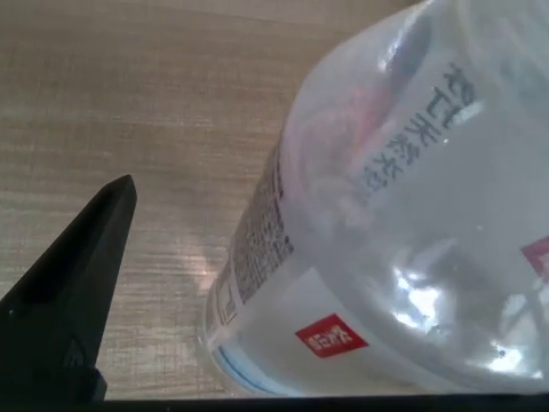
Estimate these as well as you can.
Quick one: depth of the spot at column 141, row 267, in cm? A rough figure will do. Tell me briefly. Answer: 19 centimeters.
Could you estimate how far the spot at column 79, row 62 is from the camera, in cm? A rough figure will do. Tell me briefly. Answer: Maybe 23 centimeters.
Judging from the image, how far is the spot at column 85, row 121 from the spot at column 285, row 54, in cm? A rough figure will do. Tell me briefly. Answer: 16 centimeters
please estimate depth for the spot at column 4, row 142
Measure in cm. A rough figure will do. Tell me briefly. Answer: Roughly 19 centimeters from the viewpoint.
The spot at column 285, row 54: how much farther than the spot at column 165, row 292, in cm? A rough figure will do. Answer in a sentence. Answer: The gap is 11 centimeters.
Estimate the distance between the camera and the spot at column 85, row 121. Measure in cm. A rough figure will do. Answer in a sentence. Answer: I'd say 21 centimeters.
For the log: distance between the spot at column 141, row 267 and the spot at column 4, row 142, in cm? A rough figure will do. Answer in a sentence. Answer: The distance is about 11 centimeters.
